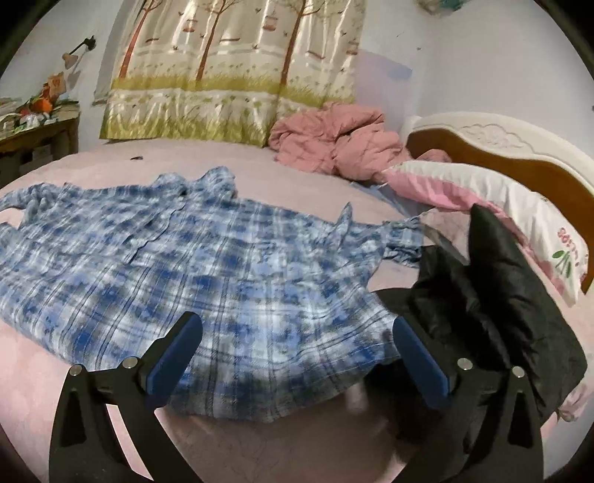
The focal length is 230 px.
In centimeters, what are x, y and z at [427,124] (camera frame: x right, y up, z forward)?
(79.6, 75.1, 106.9)

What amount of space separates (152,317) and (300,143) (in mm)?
1021

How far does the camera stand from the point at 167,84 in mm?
949

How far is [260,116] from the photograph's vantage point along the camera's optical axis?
111.5cm

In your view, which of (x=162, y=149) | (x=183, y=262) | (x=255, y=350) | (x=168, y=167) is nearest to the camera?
(x=255, y=350)

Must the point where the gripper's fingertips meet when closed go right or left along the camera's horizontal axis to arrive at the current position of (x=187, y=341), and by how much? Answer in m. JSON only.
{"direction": "left", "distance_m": 0.049}

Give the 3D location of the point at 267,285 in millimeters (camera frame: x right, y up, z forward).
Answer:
(-31, -40, 246)

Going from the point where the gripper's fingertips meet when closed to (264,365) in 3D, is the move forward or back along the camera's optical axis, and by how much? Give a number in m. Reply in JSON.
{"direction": "forward", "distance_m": 0.027}

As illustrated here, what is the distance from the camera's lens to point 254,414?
11.7cm

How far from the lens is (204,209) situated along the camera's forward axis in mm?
407

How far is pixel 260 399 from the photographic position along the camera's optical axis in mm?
129

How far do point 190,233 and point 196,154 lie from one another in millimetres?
697

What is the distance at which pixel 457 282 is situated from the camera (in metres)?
0.132

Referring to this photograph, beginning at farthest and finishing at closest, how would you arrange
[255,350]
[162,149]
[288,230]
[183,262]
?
1. [162,149]
2. [288,230]
3. [183,262]
4. [255,350]

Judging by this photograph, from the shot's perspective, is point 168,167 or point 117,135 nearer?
point 168,167

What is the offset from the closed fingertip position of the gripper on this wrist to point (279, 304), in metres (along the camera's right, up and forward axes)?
(-0.018, -0.019, 0.092)

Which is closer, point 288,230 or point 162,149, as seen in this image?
point 288,230

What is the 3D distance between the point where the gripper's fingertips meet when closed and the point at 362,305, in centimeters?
6.5

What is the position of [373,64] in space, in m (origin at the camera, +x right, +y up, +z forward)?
(0.496, 1.186, 1.054)

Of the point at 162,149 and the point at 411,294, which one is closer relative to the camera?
the point at 411,294

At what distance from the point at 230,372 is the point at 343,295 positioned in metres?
0.123

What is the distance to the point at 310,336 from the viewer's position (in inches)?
7.23

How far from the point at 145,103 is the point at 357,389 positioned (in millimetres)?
1598

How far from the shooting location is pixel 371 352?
125 millimetres

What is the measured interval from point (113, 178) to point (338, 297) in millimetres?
691

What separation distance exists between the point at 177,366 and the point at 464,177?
583 mm

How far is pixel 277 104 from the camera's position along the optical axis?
113.7 centimetres
